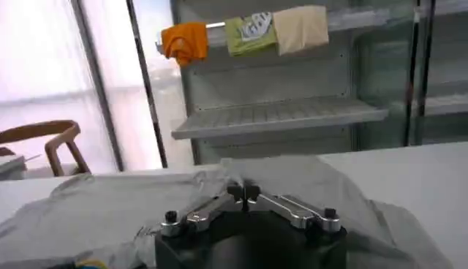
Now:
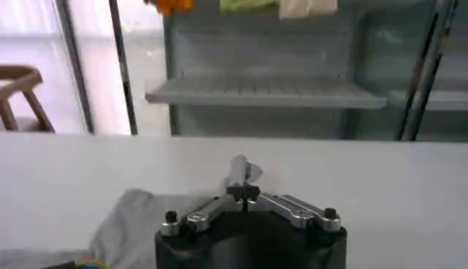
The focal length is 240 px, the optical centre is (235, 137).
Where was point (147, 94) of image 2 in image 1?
[172, 132]
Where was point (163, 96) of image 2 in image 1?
[186, 132]
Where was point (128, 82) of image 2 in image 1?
[157, 122]
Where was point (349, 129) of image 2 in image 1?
[360, 143]
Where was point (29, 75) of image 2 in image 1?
[71, 128]
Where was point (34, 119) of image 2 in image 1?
[75, 165]
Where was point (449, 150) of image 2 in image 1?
[428, 149]
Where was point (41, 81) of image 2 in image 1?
[79, 131]
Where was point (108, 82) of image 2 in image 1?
[135, 125]
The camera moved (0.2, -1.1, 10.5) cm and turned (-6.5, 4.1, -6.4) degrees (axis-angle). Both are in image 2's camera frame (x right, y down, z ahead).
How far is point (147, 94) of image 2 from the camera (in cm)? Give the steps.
Same point in image 1: (172, 132)
Lens distortion: small
Corrected for the turn = (172, 132) rotated by (6.5, -4.1, 6.4) degrees = (155, 96)
Disparity in x = 155 − 147 = 8 px, too small to triangulate
Depth by eye ≈ 89.5 cm
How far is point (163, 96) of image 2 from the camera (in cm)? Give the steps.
Same point in image 1: (186, 132)
Lens distortion: small
Corrected for the turn = (186, 132) rotated by (6.5, -4.1, 6.4) degrees = (170, 98)
Disparity in x = 170 − 163 = 7 px, too small to triangulate
Depth by eye ≈ 89.4 cm
